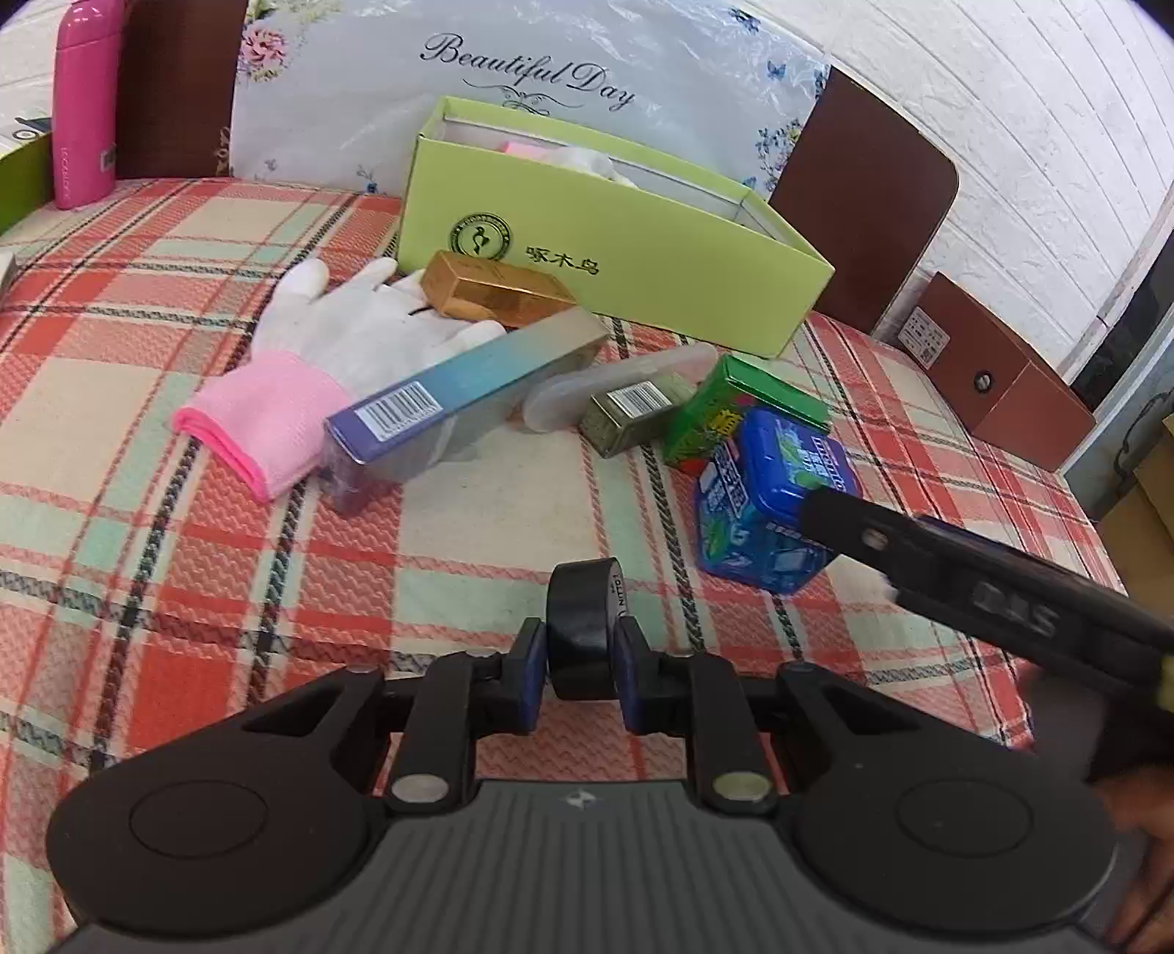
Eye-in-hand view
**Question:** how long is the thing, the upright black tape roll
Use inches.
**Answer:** 1.5

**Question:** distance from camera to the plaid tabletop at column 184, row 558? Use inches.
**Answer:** 5.9

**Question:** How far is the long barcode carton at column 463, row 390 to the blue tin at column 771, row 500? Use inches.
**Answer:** 4.7

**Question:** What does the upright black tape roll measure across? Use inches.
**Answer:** 0.7

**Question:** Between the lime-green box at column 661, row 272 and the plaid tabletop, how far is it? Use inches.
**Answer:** 11.7

